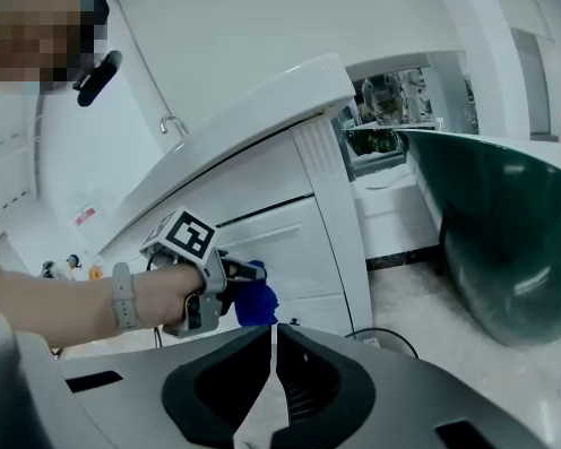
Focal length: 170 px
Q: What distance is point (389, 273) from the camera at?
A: about 0.773 m
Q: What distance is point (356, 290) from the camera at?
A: about 0.314 m
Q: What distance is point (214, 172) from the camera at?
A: about 0.247 m
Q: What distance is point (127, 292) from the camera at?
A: about 0.128 m
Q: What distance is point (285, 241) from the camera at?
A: about 0.289 m
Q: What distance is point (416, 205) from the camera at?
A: about 0.629 m
